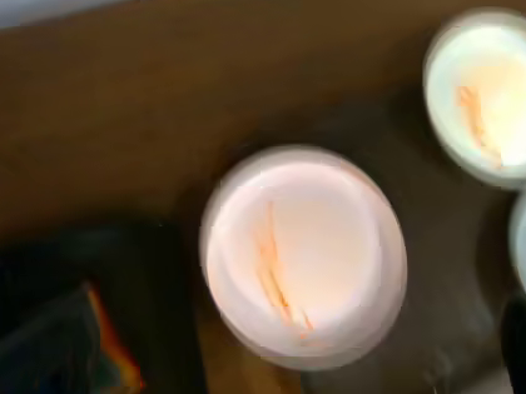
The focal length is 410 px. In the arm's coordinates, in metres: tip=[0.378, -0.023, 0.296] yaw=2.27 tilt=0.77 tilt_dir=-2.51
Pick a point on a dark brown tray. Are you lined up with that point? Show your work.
Dark brown tray: pixel (438, 352)
Where the gripper would land if it went straight down: (278, 305)
Error right in the image ≈ 0.153 m
Error up in the image ≈ -0.041 m
Image right, in the arm's axes = (cos(yaw), sin(yaw)) = (cos(2.27), sin(2.27)) = (-0.644, 0.765)
Image up, in the arm's axes = (-sin(yaw), cos(yaw)) = (-0.765, -0.644)
Move = error right * image right + error up * image up = 0.153 * (-0.644, 0.765) + (-0.041) * (-0.765, -0.644) = (-0.067, 0.143) m
Goal = tip + move = (0.378, -0.023) + (-0.067, 0.143) = (0.311, 0.120) m
Length of the move = sqrt((-0.067)^2 + 0.143^2) = 0.158 m
Lined up (within 0.02 m)? 0.158 >= 0.02, so no
